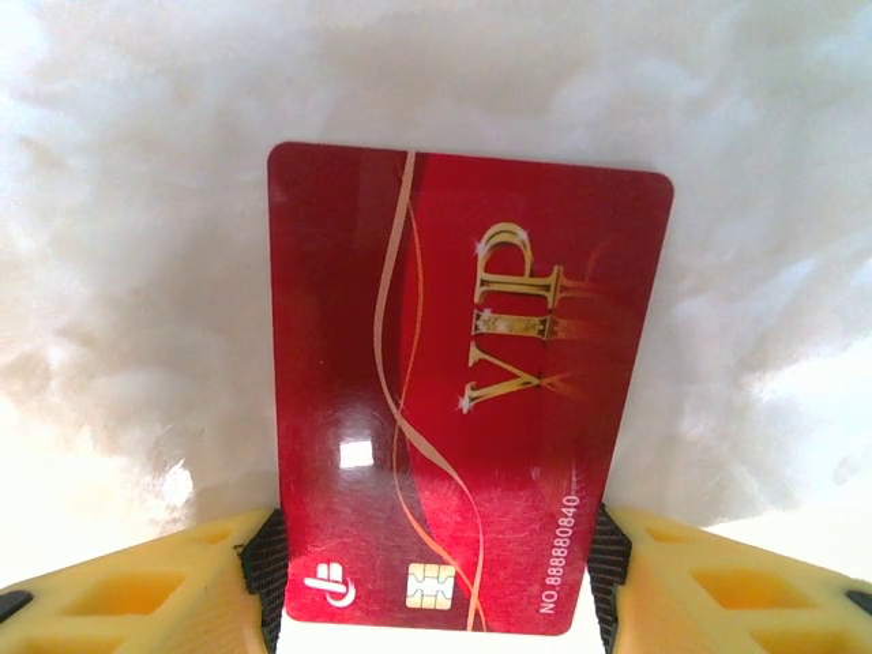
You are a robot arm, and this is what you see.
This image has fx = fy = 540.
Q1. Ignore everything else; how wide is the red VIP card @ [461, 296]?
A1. 5.4 cm

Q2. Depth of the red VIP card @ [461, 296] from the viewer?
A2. 7.6 cm

